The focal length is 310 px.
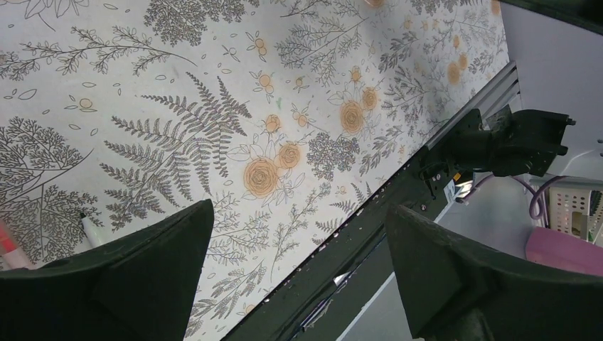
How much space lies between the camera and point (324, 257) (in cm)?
37.3

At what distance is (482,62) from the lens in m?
0.582

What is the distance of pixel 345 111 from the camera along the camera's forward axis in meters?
0.380

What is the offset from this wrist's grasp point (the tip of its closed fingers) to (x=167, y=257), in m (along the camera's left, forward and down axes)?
(0.043, -0.048, 0.009)

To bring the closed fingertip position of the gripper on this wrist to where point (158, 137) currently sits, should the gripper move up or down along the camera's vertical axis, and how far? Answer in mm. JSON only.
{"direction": "up", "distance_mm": 49}

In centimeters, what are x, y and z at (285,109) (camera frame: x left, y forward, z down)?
(1.9, 32.9, -7.0)

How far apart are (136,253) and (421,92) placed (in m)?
0.473

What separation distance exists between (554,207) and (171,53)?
0.948m

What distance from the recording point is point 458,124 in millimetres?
527

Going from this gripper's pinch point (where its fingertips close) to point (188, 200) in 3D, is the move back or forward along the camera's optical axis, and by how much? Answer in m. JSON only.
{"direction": "forward", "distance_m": 0.125}

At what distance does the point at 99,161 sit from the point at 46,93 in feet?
0.185

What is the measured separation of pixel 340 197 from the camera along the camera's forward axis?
38.3cm

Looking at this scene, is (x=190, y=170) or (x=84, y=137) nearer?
(x=84, y=137)

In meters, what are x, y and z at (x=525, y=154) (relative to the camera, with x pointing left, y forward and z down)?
(-0.301, 0.409, -0.026)

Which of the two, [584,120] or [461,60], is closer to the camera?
[461,60]

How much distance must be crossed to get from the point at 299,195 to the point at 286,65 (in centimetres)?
14.2

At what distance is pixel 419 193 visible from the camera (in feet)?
1.569

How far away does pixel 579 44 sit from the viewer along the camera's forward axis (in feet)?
1.915

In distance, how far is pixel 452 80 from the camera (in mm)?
522

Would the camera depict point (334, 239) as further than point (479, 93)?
No

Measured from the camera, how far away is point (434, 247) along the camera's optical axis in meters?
0.096

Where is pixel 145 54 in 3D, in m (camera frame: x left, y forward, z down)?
(0.128, 0.246, -0.097)

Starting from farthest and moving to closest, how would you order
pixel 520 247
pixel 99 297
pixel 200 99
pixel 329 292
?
pixel 520 247 → pixel 329 292 → pixel 200 99 → pixel 99 297

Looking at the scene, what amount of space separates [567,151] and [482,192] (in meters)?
0.218

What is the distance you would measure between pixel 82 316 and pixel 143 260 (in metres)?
0.024

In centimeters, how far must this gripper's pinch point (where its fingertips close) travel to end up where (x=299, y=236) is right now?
20.7

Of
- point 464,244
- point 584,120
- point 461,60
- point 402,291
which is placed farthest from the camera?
point 584,120
